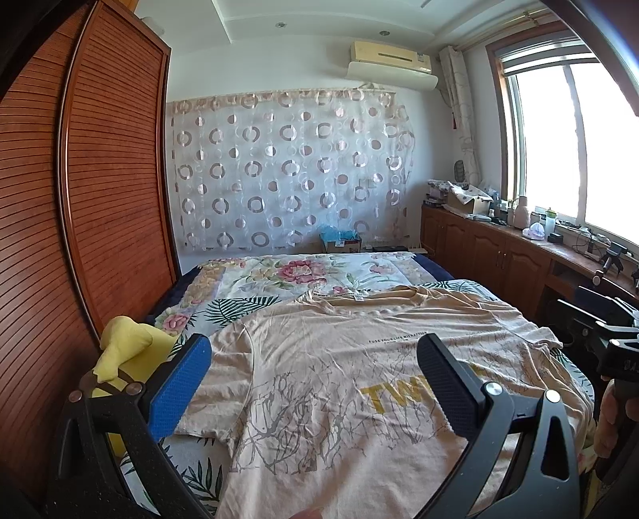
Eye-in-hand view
1. how far apart the spot at 322,201 and the beige T-shirt at pixel 340,379
Roughly 197 cm
2. I'm wondering how far the spot at 247,462 is from the spot at 258,179.
Roughly 209 cm
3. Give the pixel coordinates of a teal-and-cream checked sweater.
Not in the image
4. Hey, which is nearer the camera, the spot at 276,145 or the spot at 386,220?
The spot at 276,145
5. At which pixel can you see the floral quilt, and how far away, in cm?
303,272, 134 cm
